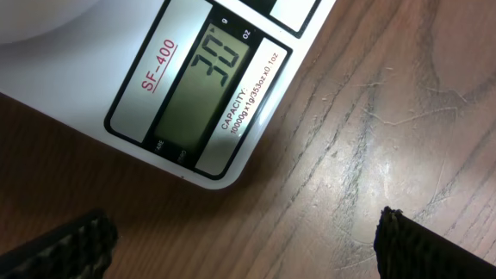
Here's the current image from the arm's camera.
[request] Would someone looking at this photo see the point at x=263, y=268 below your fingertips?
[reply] Yes.
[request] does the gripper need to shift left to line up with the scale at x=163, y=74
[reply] Yes.
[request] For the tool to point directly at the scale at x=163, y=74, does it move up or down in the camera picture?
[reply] up
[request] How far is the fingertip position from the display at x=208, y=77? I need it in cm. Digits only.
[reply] 6.3
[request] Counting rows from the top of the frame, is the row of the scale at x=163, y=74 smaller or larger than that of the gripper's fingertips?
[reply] Smaller.
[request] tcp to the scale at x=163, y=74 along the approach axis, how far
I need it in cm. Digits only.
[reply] 4.3
